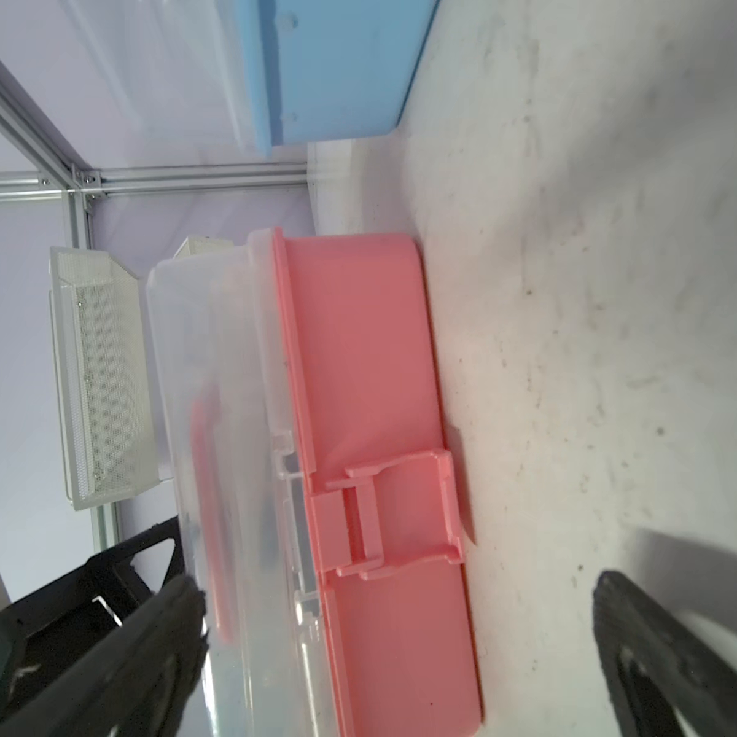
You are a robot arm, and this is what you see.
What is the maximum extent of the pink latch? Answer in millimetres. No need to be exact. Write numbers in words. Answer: Sixty-six millimetres
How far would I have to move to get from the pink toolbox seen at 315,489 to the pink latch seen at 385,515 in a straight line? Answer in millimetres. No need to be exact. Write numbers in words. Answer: Thirty-four millimetres
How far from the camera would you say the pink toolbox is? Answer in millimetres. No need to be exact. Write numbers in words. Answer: One hundred eighty-seven millimetres
